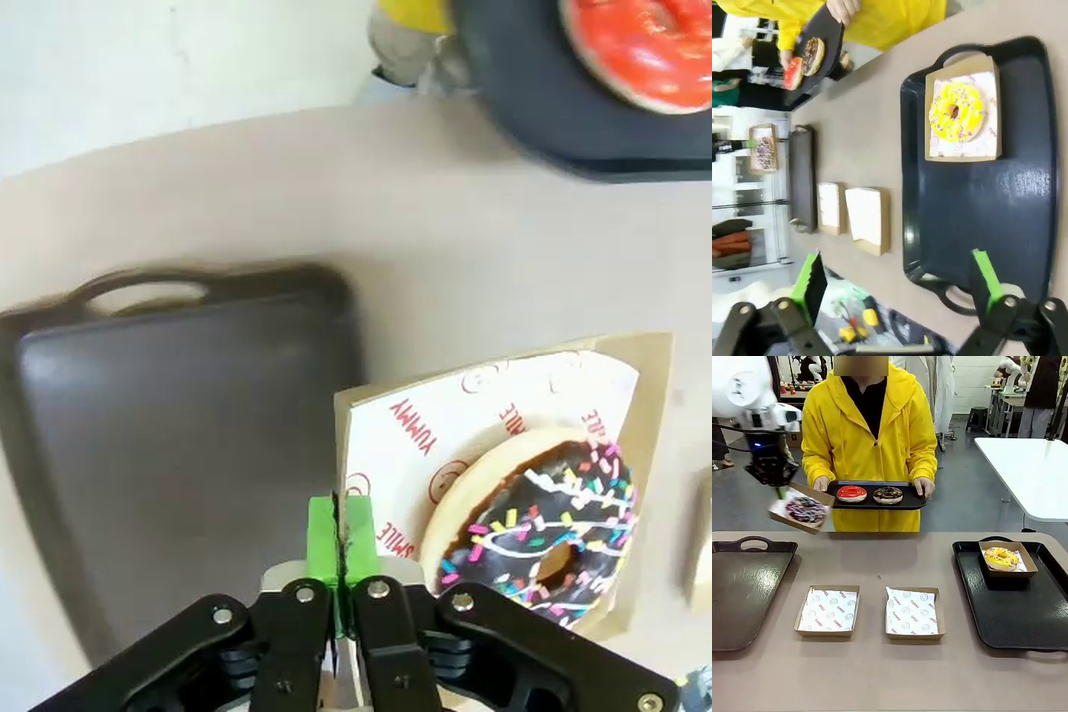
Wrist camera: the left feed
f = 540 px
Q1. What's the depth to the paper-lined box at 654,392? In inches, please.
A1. 6.7

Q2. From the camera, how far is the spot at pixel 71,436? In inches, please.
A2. 14.5

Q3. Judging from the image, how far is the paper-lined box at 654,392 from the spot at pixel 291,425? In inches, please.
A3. 10.0

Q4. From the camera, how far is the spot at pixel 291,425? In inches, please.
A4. 14.6

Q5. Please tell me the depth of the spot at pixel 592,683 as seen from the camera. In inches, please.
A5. 2.8

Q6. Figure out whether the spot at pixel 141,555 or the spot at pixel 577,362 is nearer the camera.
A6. spot at pixel 577,362

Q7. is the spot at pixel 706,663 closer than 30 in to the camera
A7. yes

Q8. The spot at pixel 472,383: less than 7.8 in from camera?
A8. yes

